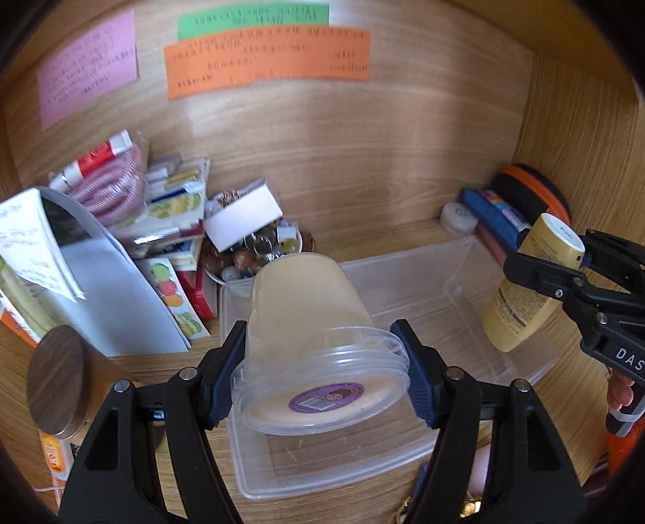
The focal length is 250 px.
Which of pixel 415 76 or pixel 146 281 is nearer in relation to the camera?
pixel 146 281

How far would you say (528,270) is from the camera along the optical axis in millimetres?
96

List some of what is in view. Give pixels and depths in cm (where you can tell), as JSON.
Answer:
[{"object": "bottle", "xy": [519, 314]}, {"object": "clear plastic bin", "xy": [464, 290]}, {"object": "wooden lid", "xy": [57, 387]}, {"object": "white box", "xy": [242, 220], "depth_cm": 23.2}]

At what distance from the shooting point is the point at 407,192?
1.152 ft

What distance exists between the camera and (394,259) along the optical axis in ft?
0.773

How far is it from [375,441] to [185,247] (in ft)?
0.767

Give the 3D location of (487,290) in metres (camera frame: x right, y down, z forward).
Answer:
(0.170, 0.031, 0.213)

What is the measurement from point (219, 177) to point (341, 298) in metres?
0.240

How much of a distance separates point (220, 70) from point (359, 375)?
0.928ft

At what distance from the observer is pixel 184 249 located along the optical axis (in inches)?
7.45

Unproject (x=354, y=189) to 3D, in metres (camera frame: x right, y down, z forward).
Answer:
(0.044, -0.097, 0.328)

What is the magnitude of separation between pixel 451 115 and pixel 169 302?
41.8 centimetres

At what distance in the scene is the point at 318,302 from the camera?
0.099 m

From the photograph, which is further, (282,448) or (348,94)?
(348,94)

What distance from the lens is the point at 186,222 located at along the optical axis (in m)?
0.166

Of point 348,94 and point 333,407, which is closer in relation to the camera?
point 333,407

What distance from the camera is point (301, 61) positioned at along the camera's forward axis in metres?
0.198

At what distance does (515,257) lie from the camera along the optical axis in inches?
4.20
